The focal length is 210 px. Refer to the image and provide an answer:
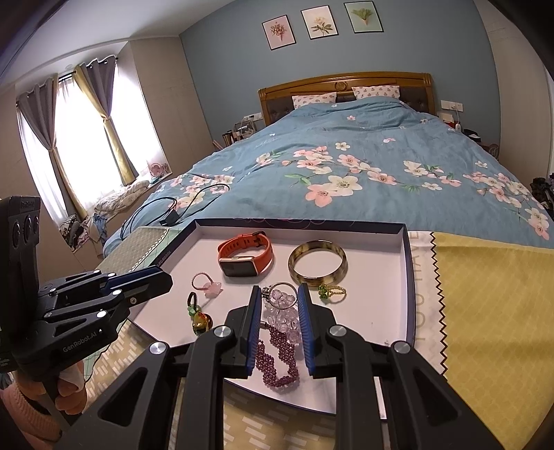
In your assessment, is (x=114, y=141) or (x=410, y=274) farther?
(x=114, y=141)

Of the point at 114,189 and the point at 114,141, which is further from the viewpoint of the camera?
the point at 114,189

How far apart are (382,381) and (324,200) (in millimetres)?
417

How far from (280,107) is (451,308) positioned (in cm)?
231.6

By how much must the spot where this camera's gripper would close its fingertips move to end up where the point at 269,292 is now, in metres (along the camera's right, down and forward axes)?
(-0.010, 0.016, 0.079)

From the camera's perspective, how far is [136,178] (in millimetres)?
2048

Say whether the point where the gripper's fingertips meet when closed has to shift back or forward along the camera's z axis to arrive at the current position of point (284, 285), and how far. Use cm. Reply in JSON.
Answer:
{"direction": "forward", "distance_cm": 8.5}

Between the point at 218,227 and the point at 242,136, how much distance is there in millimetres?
2326

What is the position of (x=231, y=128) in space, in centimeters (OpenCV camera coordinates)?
(-60.3, -144.3, 246.0)

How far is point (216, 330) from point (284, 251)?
18.2cm

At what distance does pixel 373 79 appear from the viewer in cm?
139.1

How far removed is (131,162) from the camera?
1932 mm

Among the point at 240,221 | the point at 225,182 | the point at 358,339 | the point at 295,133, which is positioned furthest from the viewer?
the point at 295,133

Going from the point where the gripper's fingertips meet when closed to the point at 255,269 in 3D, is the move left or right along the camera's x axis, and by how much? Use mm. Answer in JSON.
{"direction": "left", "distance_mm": 26}

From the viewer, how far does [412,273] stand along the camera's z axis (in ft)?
0.487

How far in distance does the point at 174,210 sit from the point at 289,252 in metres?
0.619

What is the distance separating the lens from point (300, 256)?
24.2 cm

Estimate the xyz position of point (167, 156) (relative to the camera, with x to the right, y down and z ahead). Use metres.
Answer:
(-1.289, -0.967, 2.102)

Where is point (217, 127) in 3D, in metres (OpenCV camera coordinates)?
(-0.822, -1.528, 2.520)

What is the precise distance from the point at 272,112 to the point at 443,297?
2.372 m

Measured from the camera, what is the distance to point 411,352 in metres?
0.060

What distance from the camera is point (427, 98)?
1254mm

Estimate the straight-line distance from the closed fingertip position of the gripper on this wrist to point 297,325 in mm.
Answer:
55

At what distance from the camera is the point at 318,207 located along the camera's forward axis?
441 mm

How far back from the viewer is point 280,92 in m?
1.858

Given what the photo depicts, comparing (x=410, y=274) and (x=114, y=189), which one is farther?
(x=114, y=189)

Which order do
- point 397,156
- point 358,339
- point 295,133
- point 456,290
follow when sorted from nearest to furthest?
point 358,339
point 456,290
point 397,156
point 295,133
